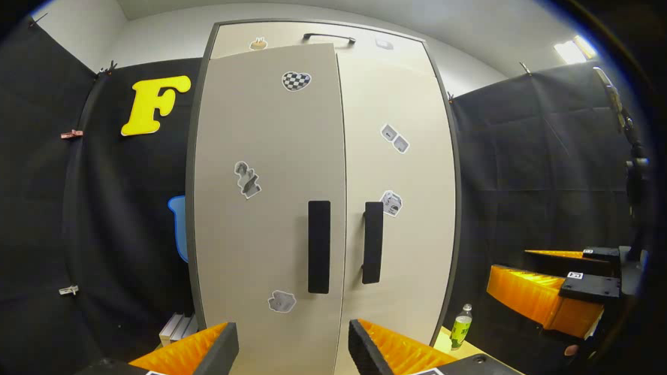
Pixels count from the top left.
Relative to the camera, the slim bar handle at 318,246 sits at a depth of 0.345 m.
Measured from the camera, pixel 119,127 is 0.692 m away.
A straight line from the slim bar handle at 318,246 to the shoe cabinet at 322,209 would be 0.064 m long.
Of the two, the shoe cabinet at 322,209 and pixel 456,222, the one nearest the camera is the shoe cabinet at 322,209.
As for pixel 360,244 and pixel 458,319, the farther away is pixel 458,319.
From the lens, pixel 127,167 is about 0.703 m away.
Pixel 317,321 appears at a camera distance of 0.356 m.
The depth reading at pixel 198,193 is 0.373 m.
